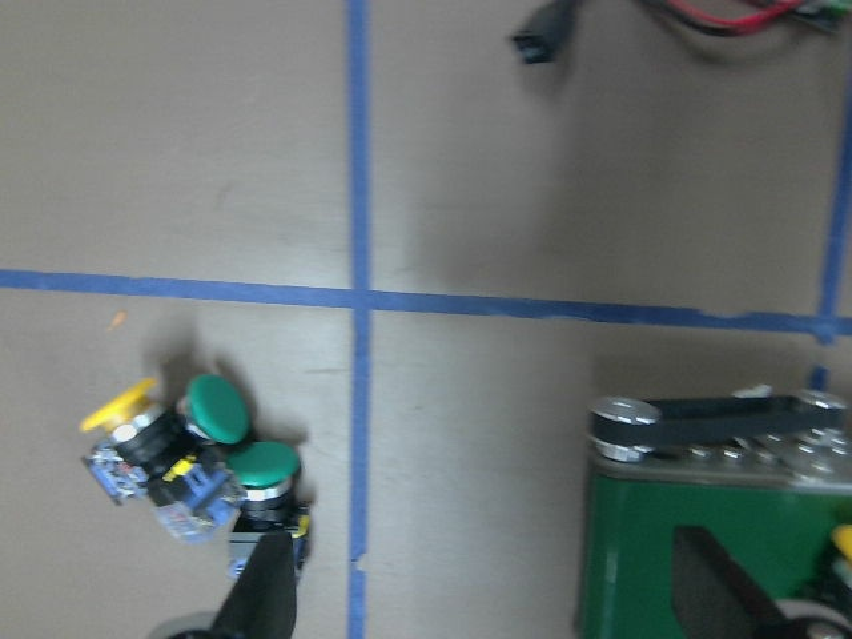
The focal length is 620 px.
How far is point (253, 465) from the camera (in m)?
0.32
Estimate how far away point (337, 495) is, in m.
0.35
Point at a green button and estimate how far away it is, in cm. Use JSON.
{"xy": [217, 406], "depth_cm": 31.2}
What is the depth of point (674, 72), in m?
0.29
